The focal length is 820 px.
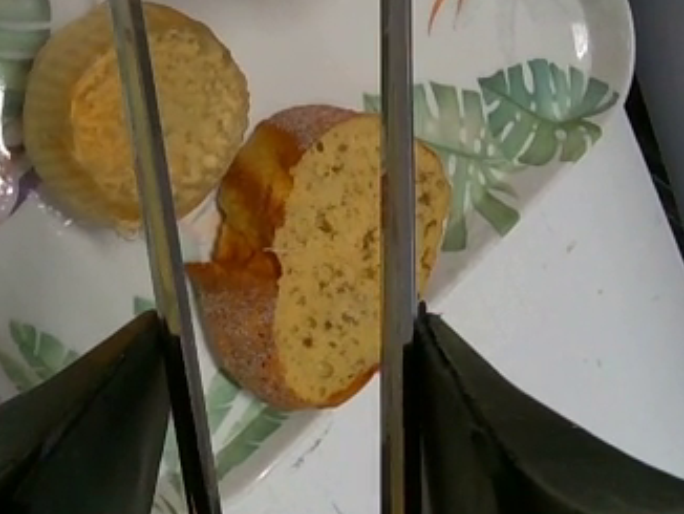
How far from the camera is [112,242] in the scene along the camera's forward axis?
26.5 cm

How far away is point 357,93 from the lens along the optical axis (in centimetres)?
31.1

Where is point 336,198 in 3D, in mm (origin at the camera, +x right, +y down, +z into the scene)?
(-2, -20, 281)

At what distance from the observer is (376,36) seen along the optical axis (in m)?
0.31

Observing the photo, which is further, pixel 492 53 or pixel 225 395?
pixel 492 53

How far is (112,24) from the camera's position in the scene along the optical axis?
228 millimetres

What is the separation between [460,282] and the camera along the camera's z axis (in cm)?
35.7

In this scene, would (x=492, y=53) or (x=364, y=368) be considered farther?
(x=492, y=53)

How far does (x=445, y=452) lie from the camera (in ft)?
0.35

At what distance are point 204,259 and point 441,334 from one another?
0.16 meters

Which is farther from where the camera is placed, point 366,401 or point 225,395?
point 366,401

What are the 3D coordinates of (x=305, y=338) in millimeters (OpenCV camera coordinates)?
(-12, 27, 276)

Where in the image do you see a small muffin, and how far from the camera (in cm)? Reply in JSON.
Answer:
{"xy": [202, 118], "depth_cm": 23.6}

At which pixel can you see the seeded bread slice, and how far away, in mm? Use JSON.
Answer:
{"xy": [334, 250], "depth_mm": 280}

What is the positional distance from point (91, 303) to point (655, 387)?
1.017ft

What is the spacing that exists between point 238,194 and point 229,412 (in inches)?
3.14

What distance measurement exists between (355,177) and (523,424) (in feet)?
0.65

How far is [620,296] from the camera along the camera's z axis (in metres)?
0.42

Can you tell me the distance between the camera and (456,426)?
99mm
